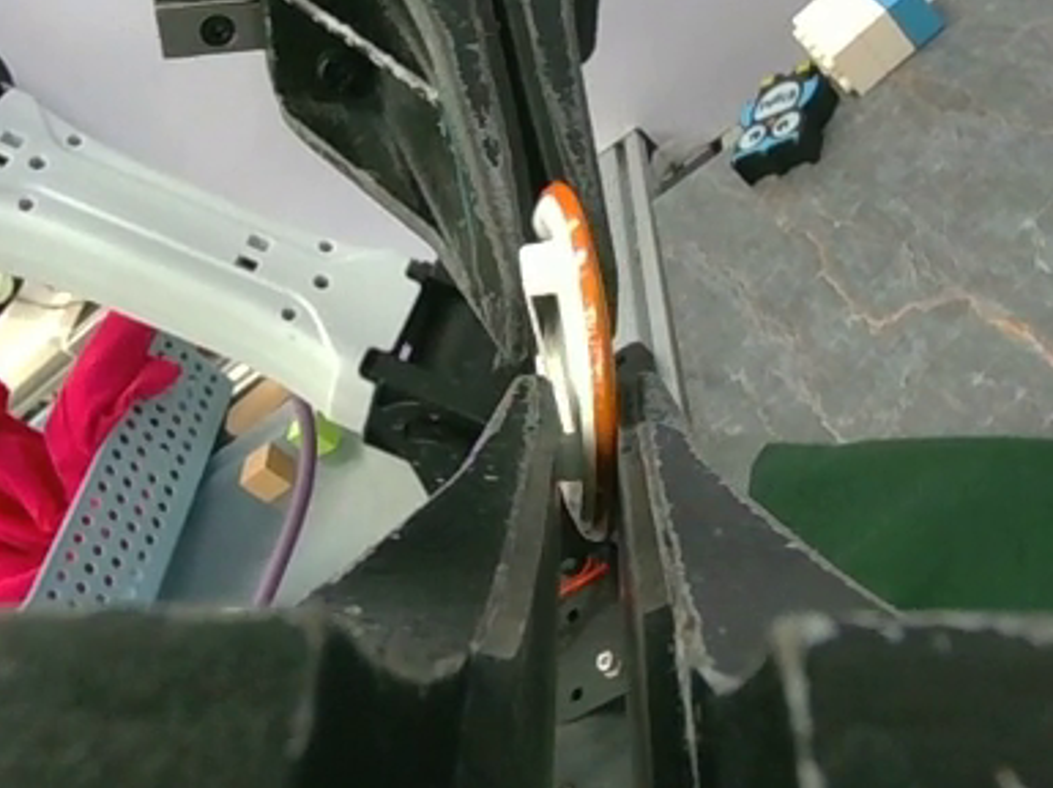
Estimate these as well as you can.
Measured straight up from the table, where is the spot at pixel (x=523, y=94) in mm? 296 mm
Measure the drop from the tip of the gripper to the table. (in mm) 270 mm
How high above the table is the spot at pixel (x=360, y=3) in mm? 310 mm
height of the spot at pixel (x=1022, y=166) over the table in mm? 0 mm
